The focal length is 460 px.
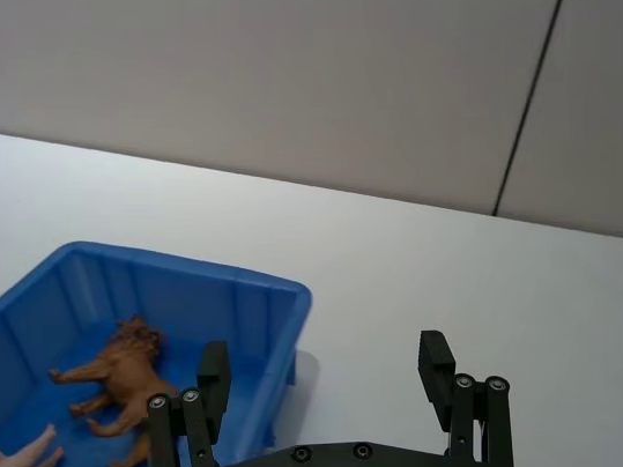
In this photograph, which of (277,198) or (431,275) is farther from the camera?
(277,198)

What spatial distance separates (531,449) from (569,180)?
0.29 metres

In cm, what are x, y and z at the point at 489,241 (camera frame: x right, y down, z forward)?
(17.6, 0.7, 44.8)

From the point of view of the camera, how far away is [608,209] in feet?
1.53

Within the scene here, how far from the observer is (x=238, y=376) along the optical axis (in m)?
0.31

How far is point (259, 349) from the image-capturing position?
1.048 ft

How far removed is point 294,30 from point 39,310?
33.2cm

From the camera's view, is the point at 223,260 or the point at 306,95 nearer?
the point at 223,260

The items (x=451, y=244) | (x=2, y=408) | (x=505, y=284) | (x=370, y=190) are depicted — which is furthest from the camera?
(x=370, y=190)

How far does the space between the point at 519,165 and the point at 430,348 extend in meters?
0.36

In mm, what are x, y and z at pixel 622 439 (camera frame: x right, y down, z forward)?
(198, 132, 288)

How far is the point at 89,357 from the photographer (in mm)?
316

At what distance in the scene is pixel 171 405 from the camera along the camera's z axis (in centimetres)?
14.8

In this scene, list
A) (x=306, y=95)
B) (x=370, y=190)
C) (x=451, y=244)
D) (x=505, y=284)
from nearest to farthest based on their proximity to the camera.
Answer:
(x=505, y=284), (x=451, y=244), (x=306, y=95), (x=370, y=190)

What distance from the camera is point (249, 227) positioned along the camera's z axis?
1.509 ft

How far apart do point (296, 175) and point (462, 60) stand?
218 mm

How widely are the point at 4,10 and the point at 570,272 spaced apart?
655 mm

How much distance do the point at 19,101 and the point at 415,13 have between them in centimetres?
49.6

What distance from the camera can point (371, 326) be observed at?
0.36 m

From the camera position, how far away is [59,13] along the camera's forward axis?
493mm

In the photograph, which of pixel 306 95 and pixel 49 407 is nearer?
pixel 49 407

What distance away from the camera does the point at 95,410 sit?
28.2cm

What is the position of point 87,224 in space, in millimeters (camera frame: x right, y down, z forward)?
(-224, -9, 453)
